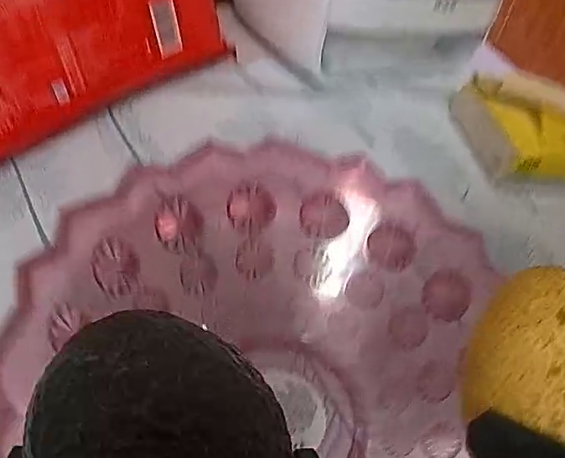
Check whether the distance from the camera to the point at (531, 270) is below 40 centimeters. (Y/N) Y.
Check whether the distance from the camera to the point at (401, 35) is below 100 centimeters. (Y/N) Y.
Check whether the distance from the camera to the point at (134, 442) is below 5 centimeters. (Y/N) N.
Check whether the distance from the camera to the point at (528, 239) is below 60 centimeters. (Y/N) Y.
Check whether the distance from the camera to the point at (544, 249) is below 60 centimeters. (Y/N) Y.
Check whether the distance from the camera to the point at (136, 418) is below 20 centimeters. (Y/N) Y.
